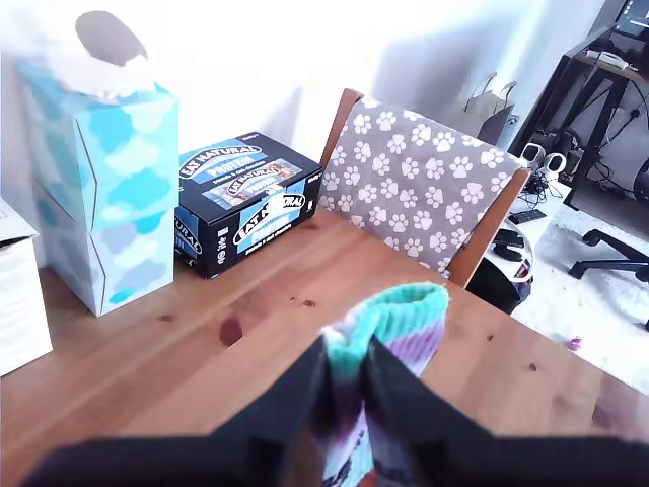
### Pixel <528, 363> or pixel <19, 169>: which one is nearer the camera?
Pixel <19, 169>.

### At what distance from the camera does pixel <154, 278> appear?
21.4 inches.

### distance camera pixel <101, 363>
18.4 inches.

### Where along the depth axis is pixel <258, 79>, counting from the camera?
27.8 inches.

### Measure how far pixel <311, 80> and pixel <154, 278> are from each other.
18.7 inches.

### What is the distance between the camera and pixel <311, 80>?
32.6 inches.

